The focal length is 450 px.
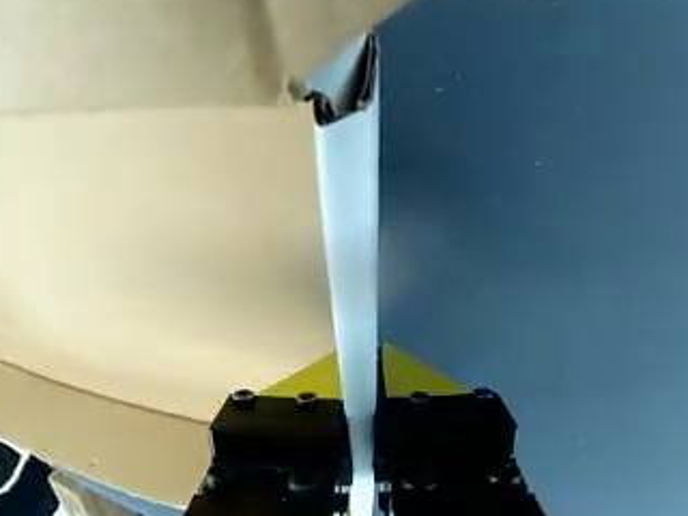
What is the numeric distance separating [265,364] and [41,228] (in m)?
0.078

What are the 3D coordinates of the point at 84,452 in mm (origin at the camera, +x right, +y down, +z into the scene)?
(-98, 77, 140)

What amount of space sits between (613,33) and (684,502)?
0.922 feet

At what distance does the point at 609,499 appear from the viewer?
8.06 inches

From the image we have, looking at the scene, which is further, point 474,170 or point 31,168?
point 474,170

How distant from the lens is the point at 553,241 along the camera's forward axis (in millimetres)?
167

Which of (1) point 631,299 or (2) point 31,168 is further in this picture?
(1) point 631,299

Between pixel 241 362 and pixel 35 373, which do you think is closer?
pixel 241 362

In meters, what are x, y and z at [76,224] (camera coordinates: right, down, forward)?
(-0.074, -0.007, 0.109)

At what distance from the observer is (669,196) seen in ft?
0.489

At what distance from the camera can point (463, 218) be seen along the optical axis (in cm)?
17.2

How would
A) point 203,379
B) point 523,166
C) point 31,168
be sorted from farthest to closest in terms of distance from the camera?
point 523,166 → point 203,379 → point 31,168

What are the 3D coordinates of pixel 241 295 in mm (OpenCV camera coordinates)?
(-25, 10, 110)

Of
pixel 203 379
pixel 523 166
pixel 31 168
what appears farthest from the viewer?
pixel 523 166

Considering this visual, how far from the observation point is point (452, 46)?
15.1cm

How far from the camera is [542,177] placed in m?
0.159

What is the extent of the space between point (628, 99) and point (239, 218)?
0.148 metres

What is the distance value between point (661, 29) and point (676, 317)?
12.6 cm

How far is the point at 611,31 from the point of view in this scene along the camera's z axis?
134mm

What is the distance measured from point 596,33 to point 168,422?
21.7 centimetres

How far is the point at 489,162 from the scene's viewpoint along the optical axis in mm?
162

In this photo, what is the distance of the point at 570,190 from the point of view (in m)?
0.158

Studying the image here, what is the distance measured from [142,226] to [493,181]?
124 mm
